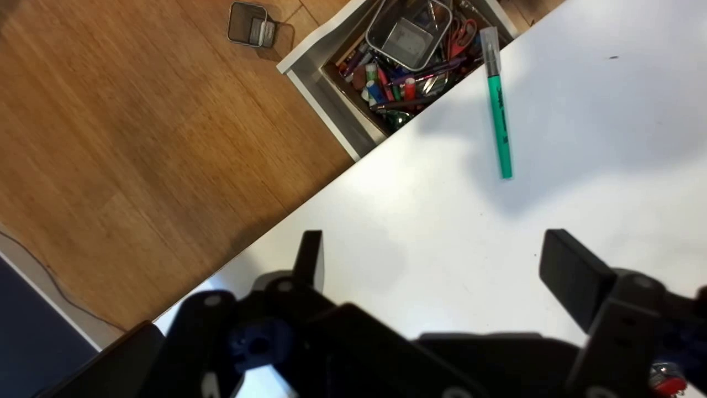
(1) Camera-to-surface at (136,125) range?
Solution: 123.3 cm.
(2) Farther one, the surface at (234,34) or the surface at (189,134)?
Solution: The surface at (189,134).
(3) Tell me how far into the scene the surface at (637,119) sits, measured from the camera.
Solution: 35.4 cm.
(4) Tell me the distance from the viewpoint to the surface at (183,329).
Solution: 9.6 cm.
